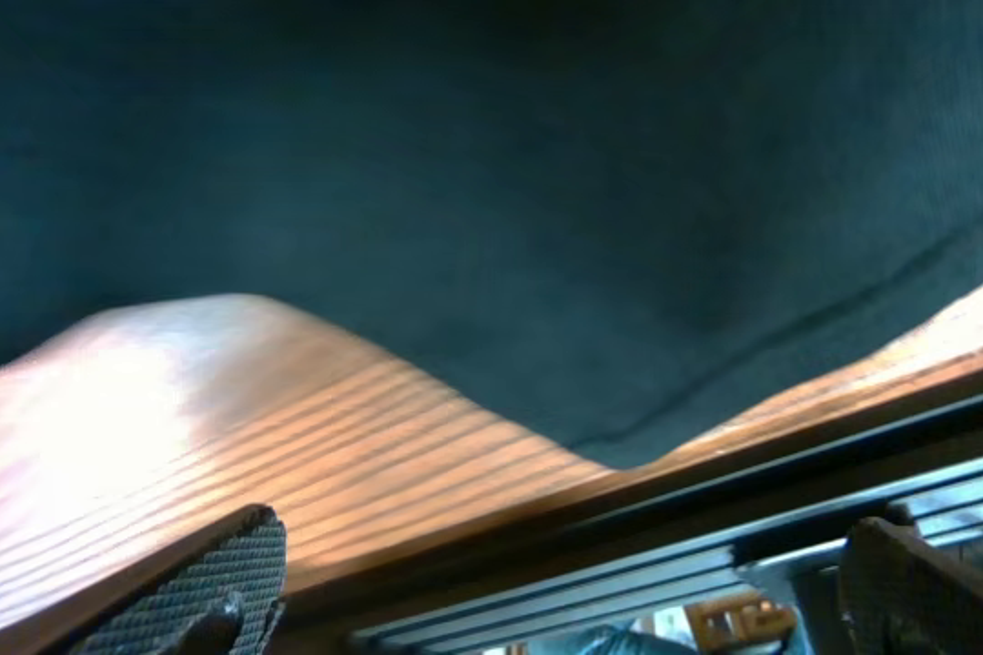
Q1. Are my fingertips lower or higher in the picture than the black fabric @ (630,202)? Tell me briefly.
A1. The fingertips are lower in the picture.

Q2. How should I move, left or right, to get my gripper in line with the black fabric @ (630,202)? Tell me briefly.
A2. From what I can see, right.

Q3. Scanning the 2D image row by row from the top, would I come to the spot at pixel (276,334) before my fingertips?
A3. Yes.

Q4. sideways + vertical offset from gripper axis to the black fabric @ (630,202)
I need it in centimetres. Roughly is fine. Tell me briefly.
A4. Move 1 cm right and 5 cm up.

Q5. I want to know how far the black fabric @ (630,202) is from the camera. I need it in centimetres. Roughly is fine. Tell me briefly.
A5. Roughly 9 cm.

